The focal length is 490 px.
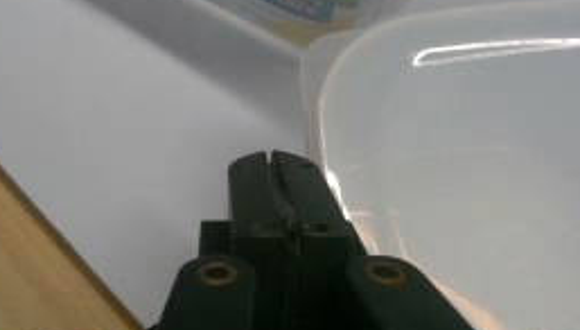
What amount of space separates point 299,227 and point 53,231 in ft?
0.390

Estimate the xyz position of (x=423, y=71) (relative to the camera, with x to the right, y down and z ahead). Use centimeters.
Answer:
(4.7, -3.4, 18.5)

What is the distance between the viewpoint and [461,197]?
17.4cm

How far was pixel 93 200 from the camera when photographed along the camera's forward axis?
0.552 ft

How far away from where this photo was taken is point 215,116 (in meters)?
0.182

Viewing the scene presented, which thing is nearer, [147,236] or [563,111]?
[147,236]

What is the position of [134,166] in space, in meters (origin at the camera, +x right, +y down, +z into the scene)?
(-0.057, 0.000, 0.173)

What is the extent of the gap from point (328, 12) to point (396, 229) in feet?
0.247

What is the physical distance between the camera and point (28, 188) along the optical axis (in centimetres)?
16.8

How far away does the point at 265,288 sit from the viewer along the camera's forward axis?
0.079m

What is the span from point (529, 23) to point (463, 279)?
9.9 cm

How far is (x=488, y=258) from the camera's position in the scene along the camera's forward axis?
0.540 ft

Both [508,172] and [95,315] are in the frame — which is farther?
[508,172]

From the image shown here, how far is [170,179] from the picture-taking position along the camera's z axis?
0.565 feet

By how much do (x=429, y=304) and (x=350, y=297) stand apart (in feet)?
0.034

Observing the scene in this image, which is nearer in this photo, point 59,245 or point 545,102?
point 59,245

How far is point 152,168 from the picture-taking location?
0.173 metres

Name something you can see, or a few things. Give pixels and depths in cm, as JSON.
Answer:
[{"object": "small empty translucent tub", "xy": [540, 175], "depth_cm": 17.7}]
